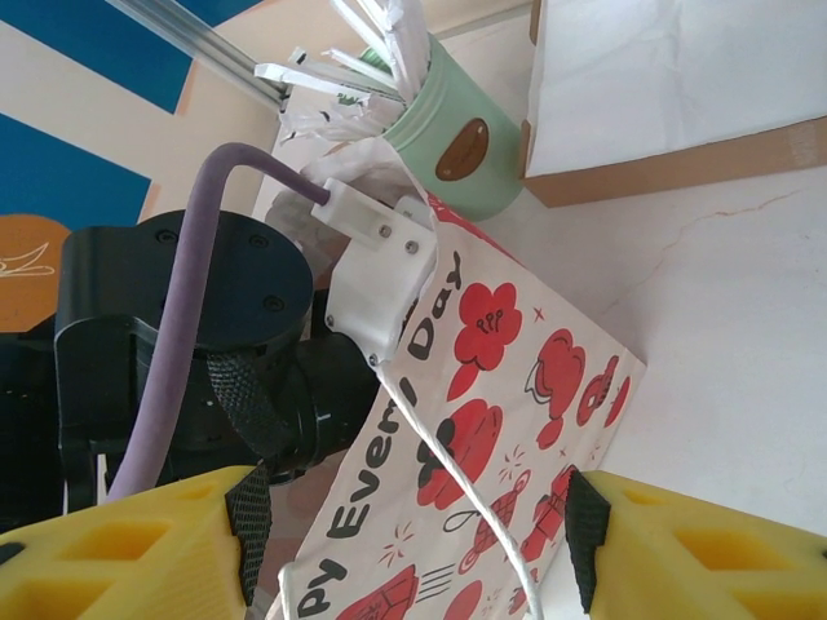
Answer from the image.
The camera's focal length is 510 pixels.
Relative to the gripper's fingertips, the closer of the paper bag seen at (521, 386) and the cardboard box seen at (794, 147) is the paper bag.
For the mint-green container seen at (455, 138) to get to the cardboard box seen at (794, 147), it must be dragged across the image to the right.
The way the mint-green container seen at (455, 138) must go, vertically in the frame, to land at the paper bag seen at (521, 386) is down.
